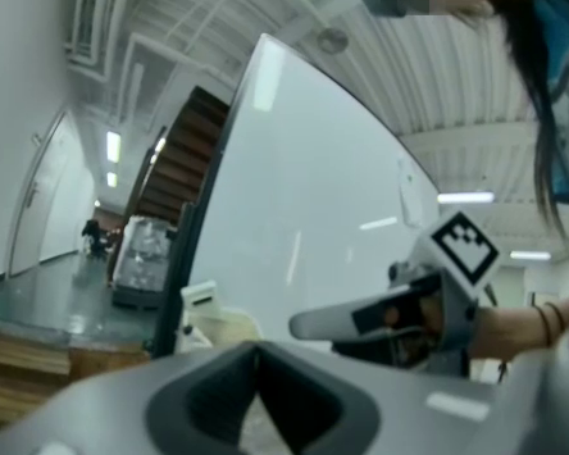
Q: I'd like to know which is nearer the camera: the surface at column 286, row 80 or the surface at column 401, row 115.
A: the surface at column 286, row 80
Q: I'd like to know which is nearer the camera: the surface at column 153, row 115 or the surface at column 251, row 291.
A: the surface at column 251, row 291
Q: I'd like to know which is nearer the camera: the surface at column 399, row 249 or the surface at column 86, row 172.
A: the surface at column 399, row 249
